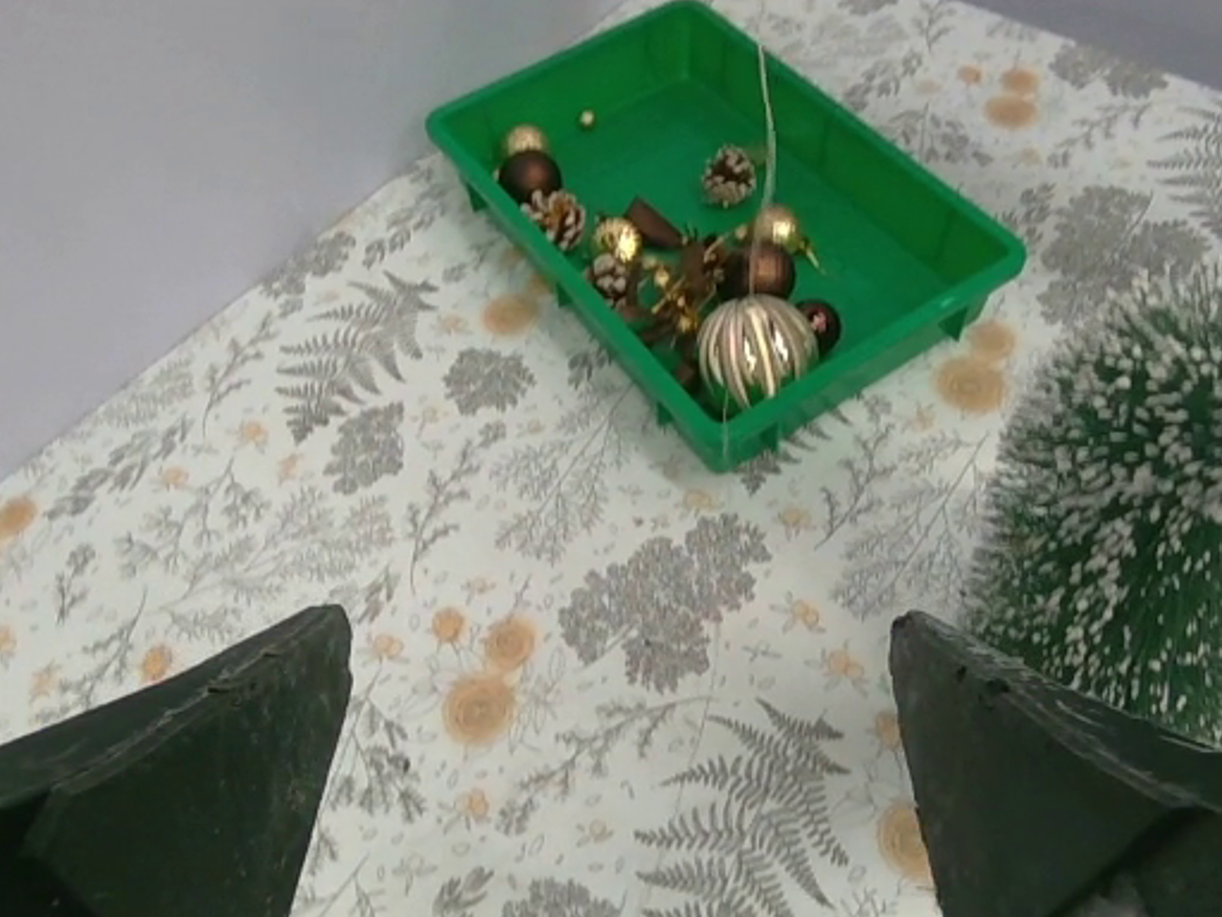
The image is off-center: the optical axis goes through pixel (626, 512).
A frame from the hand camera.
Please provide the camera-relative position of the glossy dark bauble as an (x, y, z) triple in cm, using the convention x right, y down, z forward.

(-6.9, -24.7, 67.5)

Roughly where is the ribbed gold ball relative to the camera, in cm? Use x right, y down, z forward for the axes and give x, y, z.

(7.4, -9.4, 53.7)

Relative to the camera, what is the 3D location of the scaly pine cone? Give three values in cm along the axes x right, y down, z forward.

(7.4, -24.5, 67.0)

